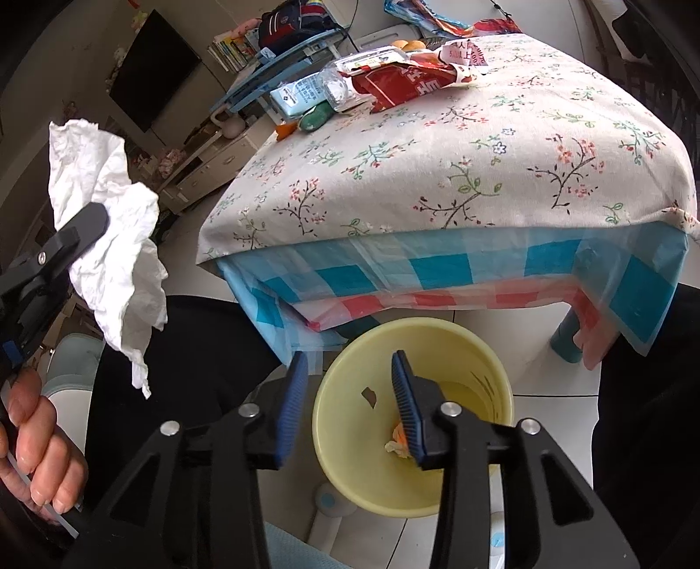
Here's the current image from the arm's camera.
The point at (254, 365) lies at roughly 0.37 meters from the camera.
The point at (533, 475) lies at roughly 0.04 meters from the camera.
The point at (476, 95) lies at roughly 0.17 meters from the camera.
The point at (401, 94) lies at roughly 0.22 meters from the camera.
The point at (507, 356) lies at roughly 0.43 meters from the camera.
